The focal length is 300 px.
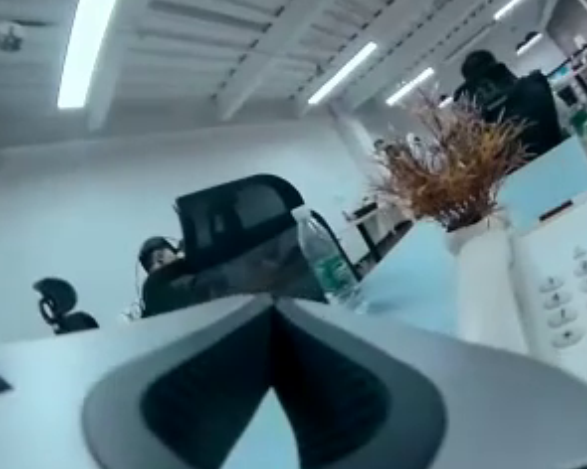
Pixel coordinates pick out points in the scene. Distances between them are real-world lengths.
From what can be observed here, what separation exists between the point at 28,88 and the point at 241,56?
2.231m

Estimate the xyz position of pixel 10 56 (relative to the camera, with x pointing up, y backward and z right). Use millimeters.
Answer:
(1178, -1453, -2172)

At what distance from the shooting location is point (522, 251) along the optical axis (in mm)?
269

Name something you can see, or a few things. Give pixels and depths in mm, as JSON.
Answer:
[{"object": "handset", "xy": [482, 287], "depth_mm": 276}]

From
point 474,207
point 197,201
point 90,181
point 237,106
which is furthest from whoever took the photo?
point 237,106

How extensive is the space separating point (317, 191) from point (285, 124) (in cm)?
111.0

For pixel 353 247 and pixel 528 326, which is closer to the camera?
pixel 528 326

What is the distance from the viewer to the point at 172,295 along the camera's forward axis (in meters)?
0.589

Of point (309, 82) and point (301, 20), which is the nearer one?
point (301, 20)

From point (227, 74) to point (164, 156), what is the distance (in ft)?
4.155

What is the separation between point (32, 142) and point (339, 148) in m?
4.193

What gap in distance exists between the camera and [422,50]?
398.7 cm

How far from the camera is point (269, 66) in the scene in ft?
9.474

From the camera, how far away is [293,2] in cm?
234.6

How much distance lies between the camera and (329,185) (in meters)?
4.339

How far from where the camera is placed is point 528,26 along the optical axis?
3437mm

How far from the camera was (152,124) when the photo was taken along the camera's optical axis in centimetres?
295.1

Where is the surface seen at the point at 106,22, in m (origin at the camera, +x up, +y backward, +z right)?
(1.092, -1.181, -1.040)
